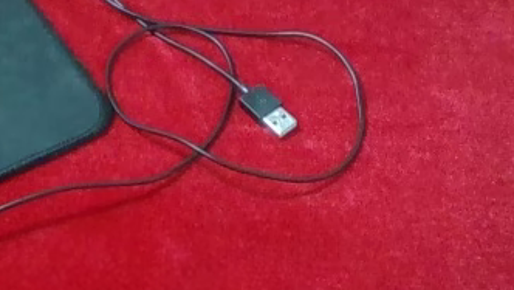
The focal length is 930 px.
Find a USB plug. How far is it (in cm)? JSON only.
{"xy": [263, 106], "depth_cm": 46.2}
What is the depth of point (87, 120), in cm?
46.5
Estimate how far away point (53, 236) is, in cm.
42.6
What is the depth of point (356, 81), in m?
0.47
